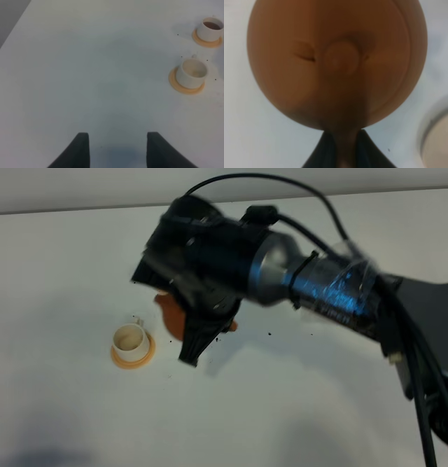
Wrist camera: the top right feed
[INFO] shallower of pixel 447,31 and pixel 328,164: pixel 328,164
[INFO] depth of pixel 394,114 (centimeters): 28.0
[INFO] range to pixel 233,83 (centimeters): 23.3
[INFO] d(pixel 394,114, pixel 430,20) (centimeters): 12.0
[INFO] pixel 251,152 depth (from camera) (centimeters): 26.0
